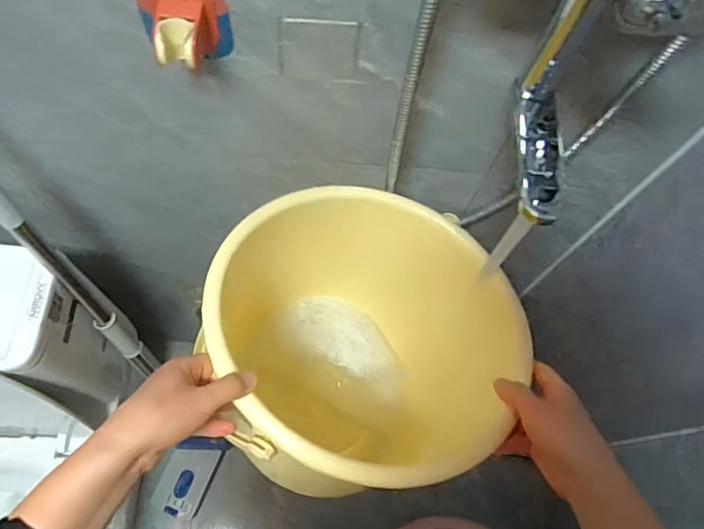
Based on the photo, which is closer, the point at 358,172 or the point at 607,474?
the point at 607,474

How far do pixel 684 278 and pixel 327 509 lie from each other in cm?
102.5

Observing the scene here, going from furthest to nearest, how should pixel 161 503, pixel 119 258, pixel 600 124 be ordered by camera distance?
pixel 161 503, pixel 119 258, pixel 600 124

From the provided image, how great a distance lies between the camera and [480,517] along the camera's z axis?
4.273 ft

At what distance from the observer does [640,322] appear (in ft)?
2.215

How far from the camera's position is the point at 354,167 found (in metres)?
0.647

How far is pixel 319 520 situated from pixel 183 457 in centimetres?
38.3

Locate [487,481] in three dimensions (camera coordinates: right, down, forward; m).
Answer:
(0.332, 0.538, 1.311)

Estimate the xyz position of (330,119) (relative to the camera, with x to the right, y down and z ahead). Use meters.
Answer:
(-0.024, -0.152, 0.556)

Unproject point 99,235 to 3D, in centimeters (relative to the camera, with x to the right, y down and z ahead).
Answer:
(-42.4, -4.8, 84.0)

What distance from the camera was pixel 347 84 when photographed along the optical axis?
513 millimetres

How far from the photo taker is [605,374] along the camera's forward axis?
75.3cm

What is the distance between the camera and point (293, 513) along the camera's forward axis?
130.0 cm

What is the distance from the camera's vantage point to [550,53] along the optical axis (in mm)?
402

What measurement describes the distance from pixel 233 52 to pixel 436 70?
191 mm

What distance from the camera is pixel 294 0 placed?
0.431 metres

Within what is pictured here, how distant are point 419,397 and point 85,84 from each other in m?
0.547

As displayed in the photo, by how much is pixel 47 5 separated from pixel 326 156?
0.307 metres

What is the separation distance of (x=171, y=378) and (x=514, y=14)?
39.6 centimetres

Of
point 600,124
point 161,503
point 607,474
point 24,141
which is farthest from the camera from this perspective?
point 161,503

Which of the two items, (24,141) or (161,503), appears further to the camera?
(161,503)

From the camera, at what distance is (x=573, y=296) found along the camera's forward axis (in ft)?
2.689

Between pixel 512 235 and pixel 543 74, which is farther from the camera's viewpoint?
pixel 512 235
